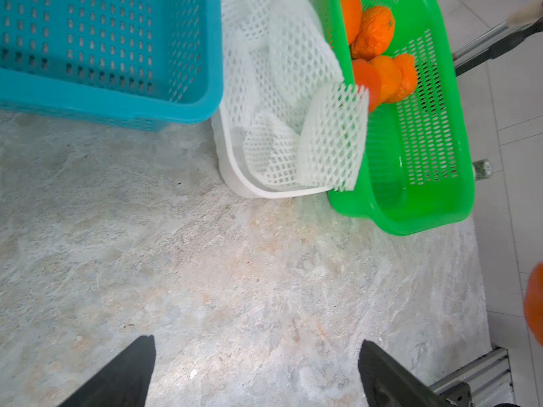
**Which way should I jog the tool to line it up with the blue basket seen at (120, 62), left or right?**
Left

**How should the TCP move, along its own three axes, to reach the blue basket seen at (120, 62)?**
Left: 145 mm, up: 113 mm and forward: 217 mm

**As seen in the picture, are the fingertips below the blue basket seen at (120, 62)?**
Yes

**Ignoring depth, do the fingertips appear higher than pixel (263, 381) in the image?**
Yes

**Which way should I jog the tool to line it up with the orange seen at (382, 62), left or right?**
Right

